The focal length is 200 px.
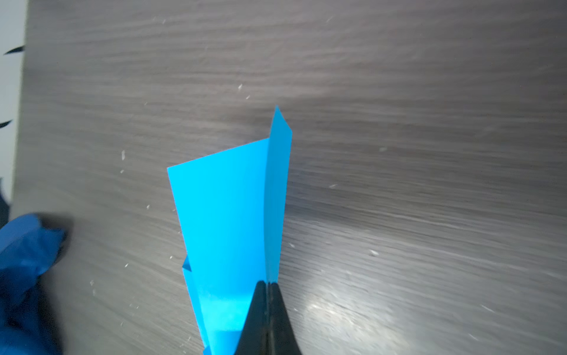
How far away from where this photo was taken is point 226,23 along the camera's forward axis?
0.187 metres

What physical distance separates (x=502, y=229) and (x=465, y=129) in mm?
62

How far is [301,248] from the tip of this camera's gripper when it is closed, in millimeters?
73

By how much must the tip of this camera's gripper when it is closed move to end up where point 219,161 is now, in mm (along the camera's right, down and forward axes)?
(-28, -59, 15)

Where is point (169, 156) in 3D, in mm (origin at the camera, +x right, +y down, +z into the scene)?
(-108, -23, 209)

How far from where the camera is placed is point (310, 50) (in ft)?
0.529

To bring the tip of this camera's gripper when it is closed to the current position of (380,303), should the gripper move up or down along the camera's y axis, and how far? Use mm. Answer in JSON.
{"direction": "down", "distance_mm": 34}

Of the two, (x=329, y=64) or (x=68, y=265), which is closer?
(x=329, y=64)

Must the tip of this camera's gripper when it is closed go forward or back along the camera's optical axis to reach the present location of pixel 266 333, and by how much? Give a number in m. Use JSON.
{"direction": "back", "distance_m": 0.027}

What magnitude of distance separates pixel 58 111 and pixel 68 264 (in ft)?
0.649

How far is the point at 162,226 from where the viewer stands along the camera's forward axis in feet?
0.694

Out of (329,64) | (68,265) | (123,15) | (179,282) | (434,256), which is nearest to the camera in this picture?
(434,256)

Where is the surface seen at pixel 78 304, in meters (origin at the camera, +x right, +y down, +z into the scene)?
(-0.255, 0.154, 0.259)

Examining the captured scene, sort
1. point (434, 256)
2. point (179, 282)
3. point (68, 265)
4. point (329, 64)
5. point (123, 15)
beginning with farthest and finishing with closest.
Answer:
point (68, 265), point (123, 15), point (179, 282), point (329, 64), point (434, 256)

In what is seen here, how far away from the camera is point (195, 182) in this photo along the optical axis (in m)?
0.112

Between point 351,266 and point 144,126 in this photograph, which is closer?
point 351,266

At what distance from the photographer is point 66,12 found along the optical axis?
26.9cm

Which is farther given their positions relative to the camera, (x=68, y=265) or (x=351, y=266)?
(x=68, y=265)

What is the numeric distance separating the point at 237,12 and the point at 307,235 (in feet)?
0.652

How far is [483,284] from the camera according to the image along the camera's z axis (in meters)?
0.125

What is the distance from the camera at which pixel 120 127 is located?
0.766 feet

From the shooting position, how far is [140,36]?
223 mm

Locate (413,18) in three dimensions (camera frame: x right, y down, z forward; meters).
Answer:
(0.099, -0.105, 0.138)

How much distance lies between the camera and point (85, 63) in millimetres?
255

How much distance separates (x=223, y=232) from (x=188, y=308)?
14.1 centimetres

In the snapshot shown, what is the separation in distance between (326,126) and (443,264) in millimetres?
119

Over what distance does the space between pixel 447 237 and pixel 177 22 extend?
295mm
